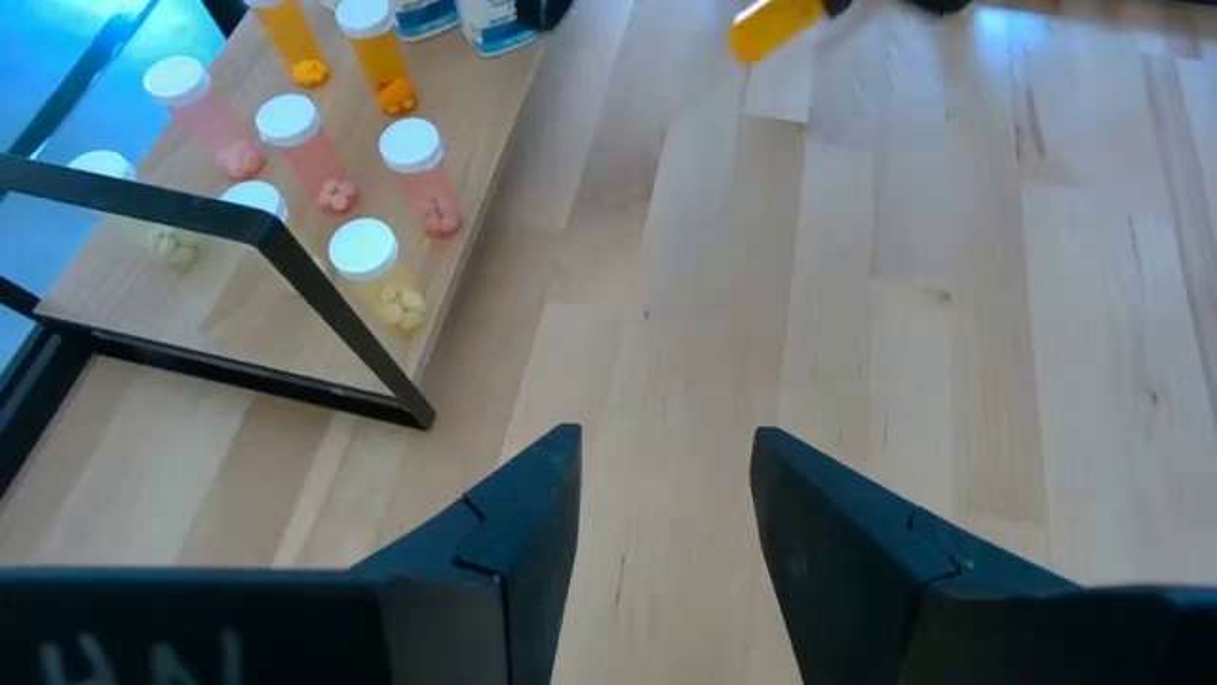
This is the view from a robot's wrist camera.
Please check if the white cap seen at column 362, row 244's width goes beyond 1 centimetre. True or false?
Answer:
True.
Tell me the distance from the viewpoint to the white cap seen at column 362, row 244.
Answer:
Its depth is about 25.6 centimetres.
